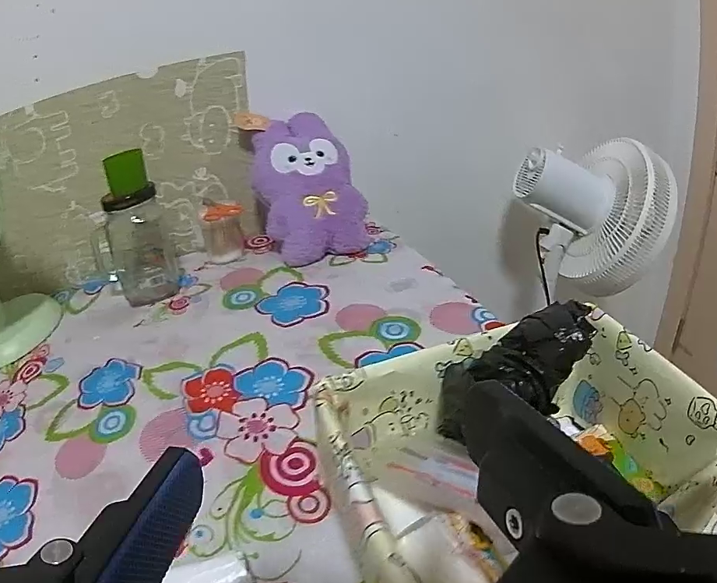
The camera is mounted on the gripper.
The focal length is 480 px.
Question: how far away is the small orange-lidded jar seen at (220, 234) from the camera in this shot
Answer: 63.7 centimeters

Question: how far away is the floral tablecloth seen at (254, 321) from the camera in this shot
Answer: 51.3 centimeters

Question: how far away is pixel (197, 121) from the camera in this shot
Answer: 63.8 centimeters

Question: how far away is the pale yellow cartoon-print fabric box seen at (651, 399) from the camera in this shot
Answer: 24.5 centimeters

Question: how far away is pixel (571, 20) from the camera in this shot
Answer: 76.0 centimeters

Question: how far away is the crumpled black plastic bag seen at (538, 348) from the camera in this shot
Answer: 25.4 centimeters

